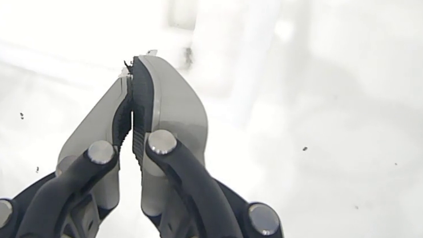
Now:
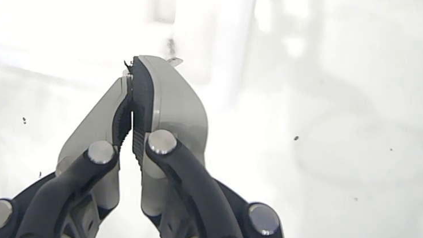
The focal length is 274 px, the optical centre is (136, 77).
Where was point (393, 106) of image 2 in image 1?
[402, 122]
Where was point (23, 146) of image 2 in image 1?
[20, 140]
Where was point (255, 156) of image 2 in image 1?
[261, 162]
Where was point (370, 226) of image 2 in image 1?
[368, 231]
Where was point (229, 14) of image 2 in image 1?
[252, 27]
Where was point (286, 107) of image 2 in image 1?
[297, 118]
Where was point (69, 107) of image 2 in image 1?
[70, 105]
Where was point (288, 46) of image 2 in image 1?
[305, 58]
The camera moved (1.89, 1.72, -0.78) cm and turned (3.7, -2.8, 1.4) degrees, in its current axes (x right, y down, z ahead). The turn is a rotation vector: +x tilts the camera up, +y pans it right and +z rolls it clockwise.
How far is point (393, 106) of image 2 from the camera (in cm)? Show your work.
Same point in image 1: (402, 122)
Lens distortion: too large to triangulate
Depth by eye ≈ 16.3 cm
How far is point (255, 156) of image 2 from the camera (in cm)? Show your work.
Same point in image 1: (261, 162)
Lens distortion: small
Without the rotation = (261, 162) rotated by (-3.7, 2.8, -1.4) degrees = (283, 181)
Shift in x = 283 - 255 = 28 px
Pixels from centre = 283 - 136 = 147 px
Depth = (focal length · move right - pixels from centre · move ahead) / shift = (274 · 1.89 - 147 · (-0.78)) / 28 = (517.86 - (-114.66)) / 28 = 632.52 / 28 = 22.6 cm
